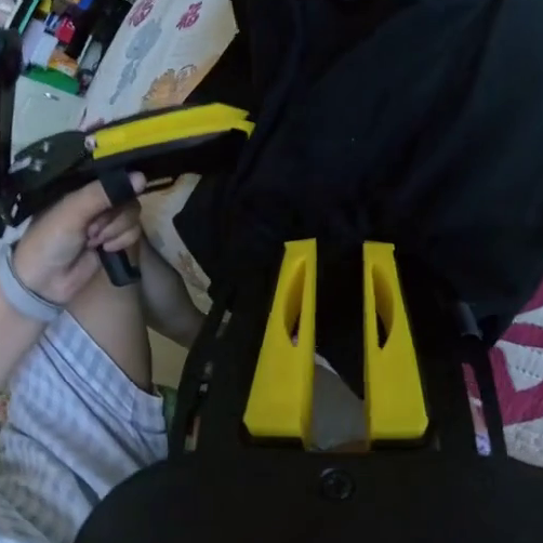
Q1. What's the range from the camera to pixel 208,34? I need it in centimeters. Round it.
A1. ~30 cm.

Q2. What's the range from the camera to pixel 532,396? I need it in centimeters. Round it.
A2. ~12 cm.

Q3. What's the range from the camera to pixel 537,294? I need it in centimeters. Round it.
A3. ~12 cm.

